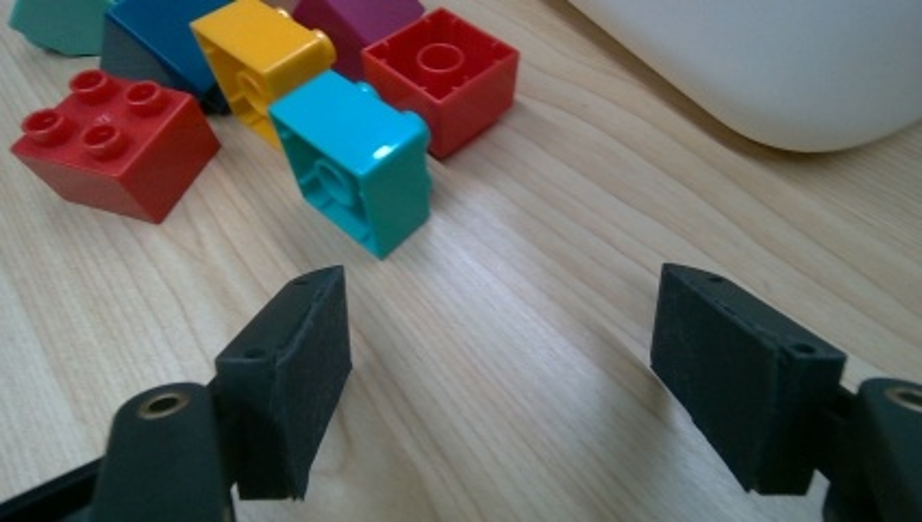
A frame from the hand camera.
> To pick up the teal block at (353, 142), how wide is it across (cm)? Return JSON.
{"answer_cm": 4.2}
